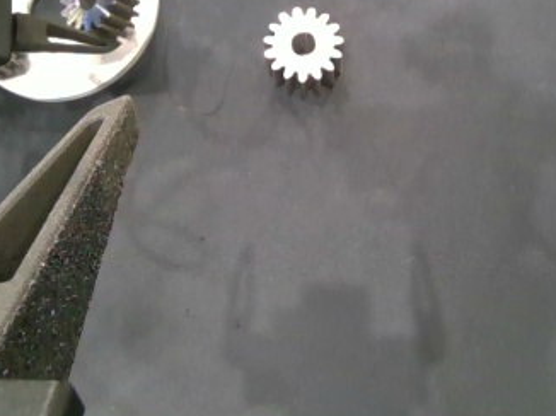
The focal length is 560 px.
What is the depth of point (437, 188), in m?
0.352
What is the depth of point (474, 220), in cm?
34.6
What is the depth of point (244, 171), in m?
0.361
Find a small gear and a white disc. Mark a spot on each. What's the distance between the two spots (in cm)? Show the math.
Small gear: at (304, 43), depth ≈ 35.7 cm
White disc: at (58, 77), depth ≈ 37.4 cm
Difference in the image plane ≈ 16.7 cm
Depth difference = 37.4 - 35.7 = 1.7 cm
Straight-line distance = √(difference in the image plane² + depth difference²) = √(16.7² + 1.7²) = 16.8 cm
